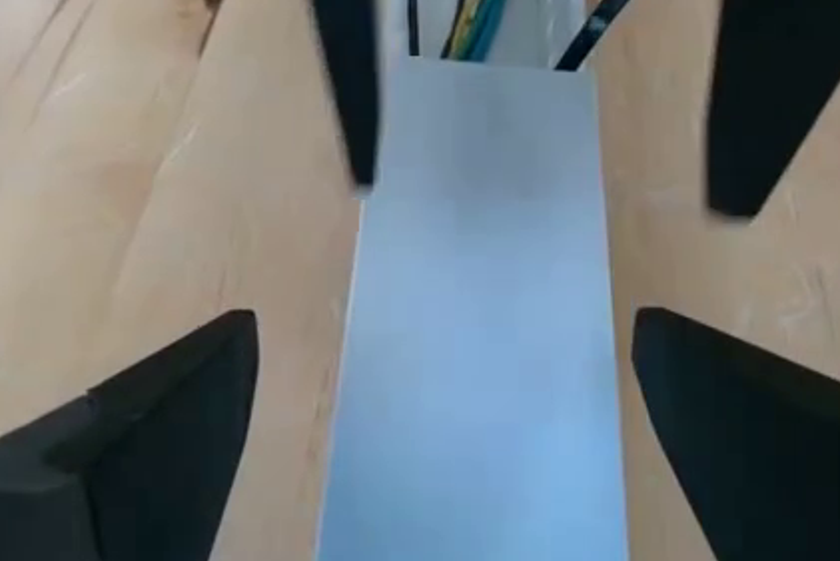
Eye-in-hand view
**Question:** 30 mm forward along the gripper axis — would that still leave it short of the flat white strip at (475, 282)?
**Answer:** Nope

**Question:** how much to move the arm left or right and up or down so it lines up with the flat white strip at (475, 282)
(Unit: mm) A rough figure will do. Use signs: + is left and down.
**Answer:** -5, -6

